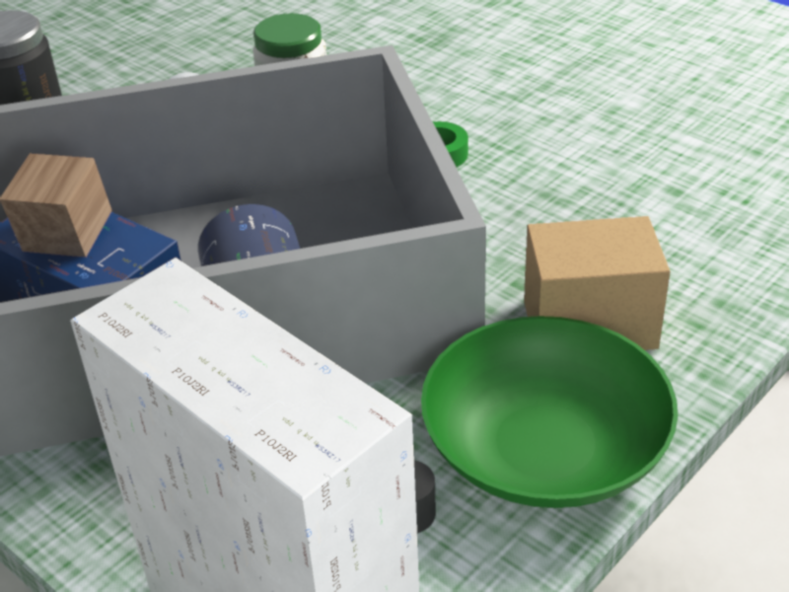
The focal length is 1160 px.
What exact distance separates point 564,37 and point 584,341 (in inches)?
19.77

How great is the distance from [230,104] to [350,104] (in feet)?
0.33

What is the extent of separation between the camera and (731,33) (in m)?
1.20

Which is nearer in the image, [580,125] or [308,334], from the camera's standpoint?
[308,334]

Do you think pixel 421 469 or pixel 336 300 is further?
pixel 336 300

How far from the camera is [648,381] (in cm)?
77.1

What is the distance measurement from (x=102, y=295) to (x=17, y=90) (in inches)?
13.83

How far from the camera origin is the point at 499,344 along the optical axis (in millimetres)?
807

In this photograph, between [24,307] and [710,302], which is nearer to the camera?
[24,307]

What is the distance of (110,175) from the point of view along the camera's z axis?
95.4 centimetres

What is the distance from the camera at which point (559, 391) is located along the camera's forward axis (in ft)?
2.63

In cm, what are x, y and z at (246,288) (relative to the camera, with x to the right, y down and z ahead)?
(-9.5, -0.5, 74.5)

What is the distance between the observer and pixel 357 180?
101.3 cm

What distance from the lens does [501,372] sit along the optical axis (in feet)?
2.64

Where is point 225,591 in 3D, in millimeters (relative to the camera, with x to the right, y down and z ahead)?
(-85, 148, 582)

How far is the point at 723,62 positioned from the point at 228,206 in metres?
0.52

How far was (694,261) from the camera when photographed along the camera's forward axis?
2.996ft
